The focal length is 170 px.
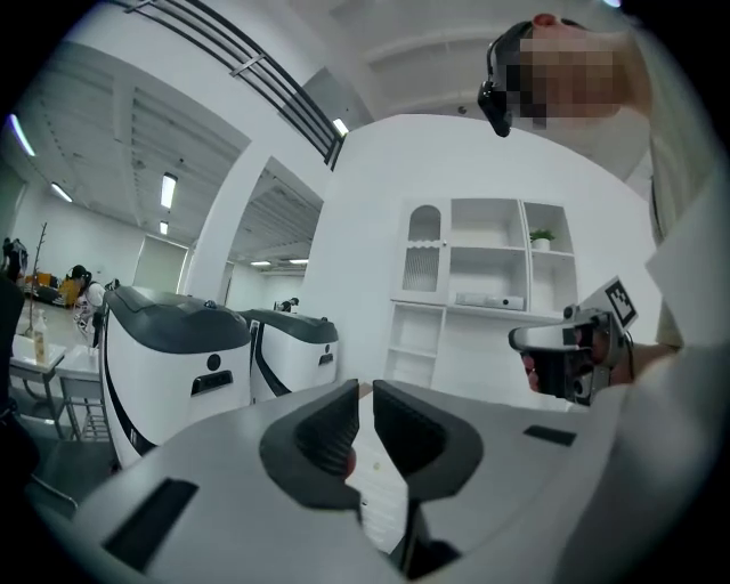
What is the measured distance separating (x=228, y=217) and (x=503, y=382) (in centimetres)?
212.1

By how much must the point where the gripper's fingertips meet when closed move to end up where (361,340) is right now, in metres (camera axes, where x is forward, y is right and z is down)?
(1.125, -0.034, 0.307)

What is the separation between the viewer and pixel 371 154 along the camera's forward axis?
151.5 cm

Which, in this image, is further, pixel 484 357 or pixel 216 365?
pixel 484 357

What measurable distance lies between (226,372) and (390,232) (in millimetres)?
1268

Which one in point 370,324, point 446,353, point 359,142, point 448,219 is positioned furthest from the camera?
point 359,142

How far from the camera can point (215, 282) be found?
39.93 inches

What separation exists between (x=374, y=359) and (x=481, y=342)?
692mm

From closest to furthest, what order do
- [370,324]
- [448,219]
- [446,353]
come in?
[448,219] < [446,353] < [370,324]

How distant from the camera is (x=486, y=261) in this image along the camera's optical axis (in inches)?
34.76

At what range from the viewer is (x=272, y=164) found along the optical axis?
1367mm

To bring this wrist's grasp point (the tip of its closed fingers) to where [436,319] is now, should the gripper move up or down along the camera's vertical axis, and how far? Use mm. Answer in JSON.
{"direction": "down", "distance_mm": 119}

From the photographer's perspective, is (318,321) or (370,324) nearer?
(318,321)

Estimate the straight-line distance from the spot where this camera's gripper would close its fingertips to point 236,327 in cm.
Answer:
68.7

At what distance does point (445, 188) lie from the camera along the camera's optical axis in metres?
1.063

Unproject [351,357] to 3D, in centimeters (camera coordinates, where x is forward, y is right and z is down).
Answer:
(124.8, -9.5, 50.0)

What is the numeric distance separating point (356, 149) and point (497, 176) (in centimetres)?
153.4

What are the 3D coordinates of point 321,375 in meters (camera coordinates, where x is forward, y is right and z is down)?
(0.951, -0.258, 0.504)

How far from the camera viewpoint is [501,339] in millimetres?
796

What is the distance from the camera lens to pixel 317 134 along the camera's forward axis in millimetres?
1810

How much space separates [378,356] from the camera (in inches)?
44.86

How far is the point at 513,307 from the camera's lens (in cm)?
59.8

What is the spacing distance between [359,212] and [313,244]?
2.006 ft

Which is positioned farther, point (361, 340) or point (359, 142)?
point (359, 142)

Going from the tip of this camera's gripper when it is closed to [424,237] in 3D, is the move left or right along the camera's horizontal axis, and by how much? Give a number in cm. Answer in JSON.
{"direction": "right", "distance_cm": 30.7}

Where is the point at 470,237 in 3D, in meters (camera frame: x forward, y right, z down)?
(0.959, 0.664, -0.336)

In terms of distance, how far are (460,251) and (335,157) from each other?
200.7 centimetres
